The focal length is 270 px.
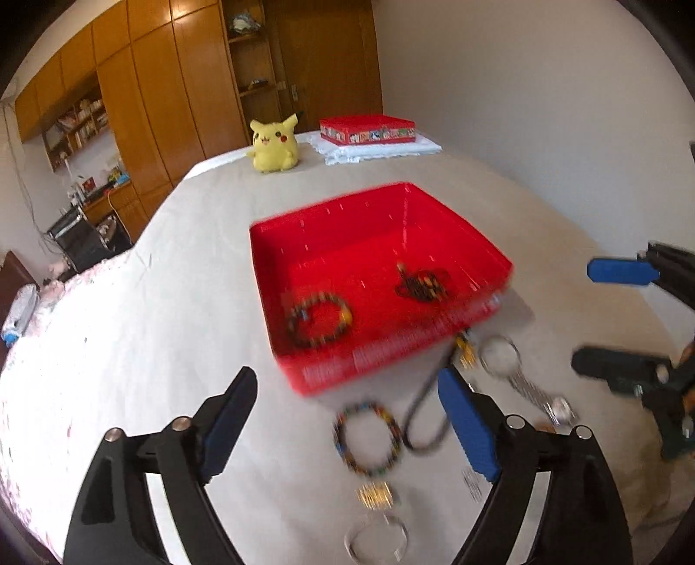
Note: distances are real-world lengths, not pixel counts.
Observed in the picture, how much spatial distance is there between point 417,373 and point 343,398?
2.90 inches

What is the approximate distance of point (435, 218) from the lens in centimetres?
35.1

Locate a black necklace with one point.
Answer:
[422,285]

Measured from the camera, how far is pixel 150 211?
1.806m

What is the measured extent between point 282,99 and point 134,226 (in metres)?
1.801

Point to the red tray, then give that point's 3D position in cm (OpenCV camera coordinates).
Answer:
(487,250), at (15.9, -5.2, 27.1)

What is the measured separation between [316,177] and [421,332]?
0.499m

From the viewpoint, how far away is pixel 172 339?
0.973 ft

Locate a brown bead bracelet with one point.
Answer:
[319,321]

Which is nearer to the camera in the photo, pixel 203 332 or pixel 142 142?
pixel 203 332

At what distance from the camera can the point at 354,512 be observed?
0.525 feet

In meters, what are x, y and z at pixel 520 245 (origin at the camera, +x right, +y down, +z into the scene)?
(0.276, -0.080, 0.356)

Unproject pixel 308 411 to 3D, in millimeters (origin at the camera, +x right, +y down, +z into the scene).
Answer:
(-36, 106, 227)

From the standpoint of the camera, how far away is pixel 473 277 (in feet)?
1.031

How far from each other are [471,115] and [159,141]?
7.293ft

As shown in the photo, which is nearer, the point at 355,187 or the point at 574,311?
the point at 574,311

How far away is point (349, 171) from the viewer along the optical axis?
598 mm

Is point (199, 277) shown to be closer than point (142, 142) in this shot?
Yes

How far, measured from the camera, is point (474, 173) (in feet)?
1.842

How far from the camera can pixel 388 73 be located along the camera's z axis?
5.988ft
